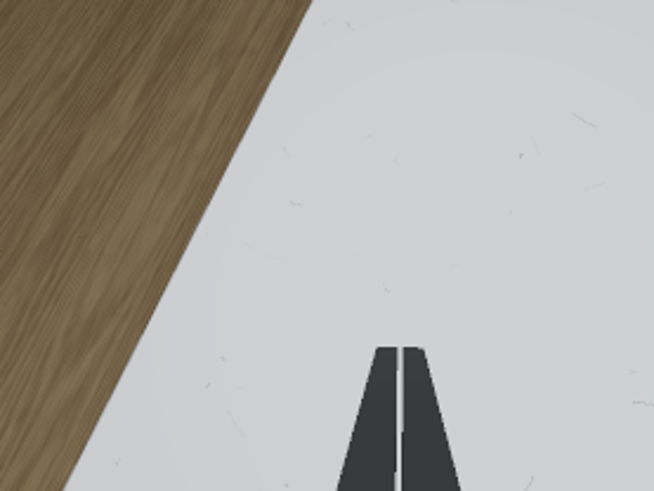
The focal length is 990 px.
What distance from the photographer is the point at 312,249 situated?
1.372ft

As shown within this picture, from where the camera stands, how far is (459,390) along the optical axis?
367mm

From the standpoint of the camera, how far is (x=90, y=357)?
138.4 centimetres

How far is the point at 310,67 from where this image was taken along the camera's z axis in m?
0.476

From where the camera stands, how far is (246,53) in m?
1.630

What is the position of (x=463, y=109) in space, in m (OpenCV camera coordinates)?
(0.061, -0.061, 0.437)

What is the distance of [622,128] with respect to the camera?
40.9 cm

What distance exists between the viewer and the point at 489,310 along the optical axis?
0.381m

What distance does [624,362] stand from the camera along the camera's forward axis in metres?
0.355

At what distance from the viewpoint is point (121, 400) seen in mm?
404
